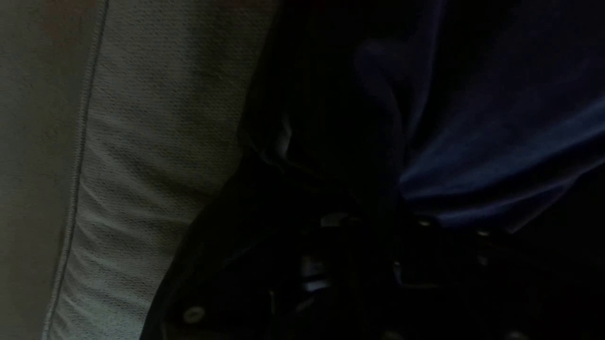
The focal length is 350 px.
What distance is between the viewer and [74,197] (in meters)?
0.313

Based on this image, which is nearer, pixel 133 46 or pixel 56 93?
pixel 133 46

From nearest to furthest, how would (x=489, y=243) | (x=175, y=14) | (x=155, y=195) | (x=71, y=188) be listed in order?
(x=489, y=243) < (x=175, y=14) < (x=155, y=195) < (x=71, y=188)

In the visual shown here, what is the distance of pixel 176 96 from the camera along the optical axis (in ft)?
0.823

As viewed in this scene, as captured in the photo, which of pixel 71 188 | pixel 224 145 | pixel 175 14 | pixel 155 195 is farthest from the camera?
pixel 71 188

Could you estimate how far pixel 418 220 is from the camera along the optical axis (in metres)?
0.131

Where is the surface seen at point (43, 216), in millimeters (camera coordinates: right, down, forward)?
(-611, 105, 811)

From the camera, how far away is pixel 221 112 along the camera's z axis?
0.253m

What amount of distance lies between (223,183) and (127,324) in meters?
0.184

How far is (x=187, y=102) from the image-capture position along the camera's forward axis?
0.252 meters

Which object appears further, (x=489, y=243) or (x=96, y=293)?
(x=96, y=293)

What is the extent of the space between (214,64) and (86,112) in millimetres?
121

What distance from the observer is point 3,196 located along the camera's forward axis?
795 millimetres

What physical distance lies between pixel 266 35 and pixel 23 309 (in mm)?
1092

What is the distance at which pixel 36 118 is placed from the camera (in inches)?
28.42

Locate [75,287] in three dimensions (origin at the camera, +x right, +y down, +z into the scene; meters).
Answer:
(-0.222, 0.112, 0.336)

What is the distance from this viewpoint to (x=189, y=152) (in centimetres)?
26.7

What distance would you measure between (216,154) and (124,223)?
0.108 meters

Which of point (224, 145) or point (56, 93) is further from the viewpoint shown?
point (56, 93)

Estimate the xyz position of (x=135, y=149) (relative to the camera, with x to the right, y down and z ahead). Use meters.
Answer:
(-0.132, -0.017, 0.271)

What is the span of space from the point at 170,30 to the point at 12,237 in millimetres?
895

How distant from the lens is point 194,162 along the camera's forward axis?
0.885ft

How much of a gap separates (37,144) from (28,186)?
11.2 cm
